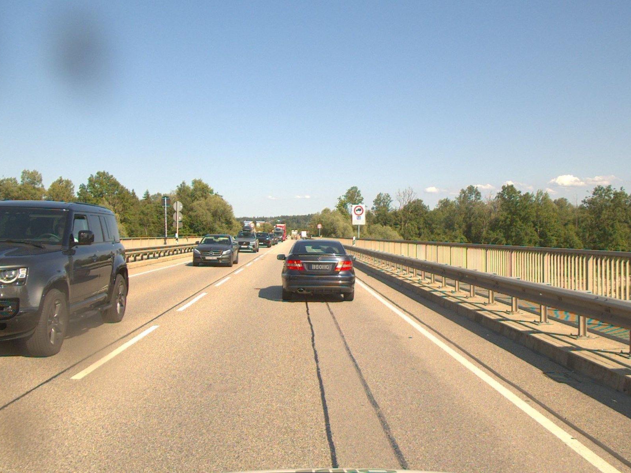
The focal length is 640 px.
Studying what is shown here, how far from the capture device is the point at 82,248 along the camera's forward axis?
9.13m

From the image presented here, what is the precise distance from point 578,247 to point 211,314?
6731mm

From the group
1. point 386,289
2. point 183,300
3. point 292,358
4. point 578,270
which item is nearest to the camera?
point 292,358

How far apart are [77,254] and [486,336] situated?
6131mm

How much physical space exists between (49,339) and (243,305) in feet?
19.6

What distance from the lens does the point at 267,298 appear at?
15123mm

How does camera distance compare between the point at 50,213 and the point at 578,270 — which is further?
the point at 578,270

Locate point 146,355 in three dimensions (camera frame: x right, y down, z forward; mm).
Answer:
(-2111, 1413, 7925)

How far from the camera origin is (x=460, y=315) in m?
12.2

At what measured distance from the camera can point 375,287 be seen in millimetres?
18466

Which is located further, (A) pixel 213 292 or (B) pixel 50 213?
(A) pixel 213 292

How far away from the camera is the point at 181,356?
780cm

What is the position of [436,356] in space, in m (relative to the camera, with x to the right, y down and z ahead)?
(1.54, 1.46, 8.12)

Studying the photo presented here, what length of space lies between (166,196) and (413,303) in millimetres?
31000

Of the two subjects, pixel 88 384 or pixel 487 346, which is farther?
pixel 487 346

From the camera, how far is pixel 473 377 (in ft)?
22.7

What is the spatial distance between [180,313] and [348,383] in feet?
20.7

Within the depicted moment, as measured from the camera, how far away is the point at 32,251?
26.6ft

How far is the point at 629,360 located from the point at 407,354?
2540 mm

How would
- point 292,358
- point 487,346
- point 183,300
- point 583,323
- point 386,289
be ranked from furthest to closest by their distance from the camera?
point 386,289
point 183,300
point 583,323
point 487,346
point 292,358

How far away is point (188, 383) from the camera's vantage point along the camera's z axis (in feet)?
21.0

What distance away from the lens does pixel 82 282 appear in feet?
29.7

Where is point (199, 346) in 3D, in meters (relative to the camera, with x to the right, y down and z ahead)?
(-1.58, 1.43, 8.70)
